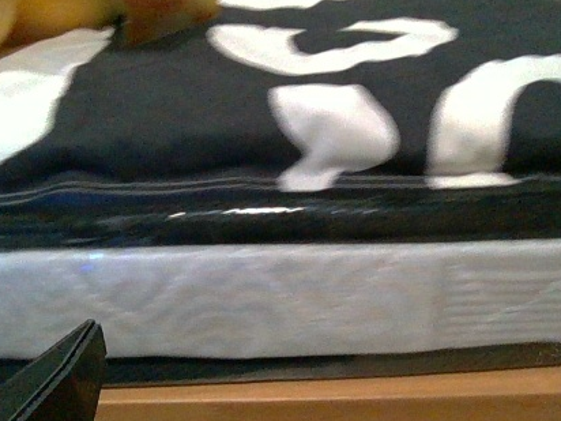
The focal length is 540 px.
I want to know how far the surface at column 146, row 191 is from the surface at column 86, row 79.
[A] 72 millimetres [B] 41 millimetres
A
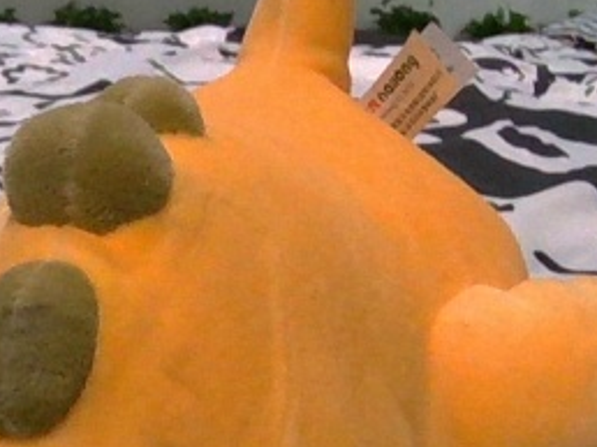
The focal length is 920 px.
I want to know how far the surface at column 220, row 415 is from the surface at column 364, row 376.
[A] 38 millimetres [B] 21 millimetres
A
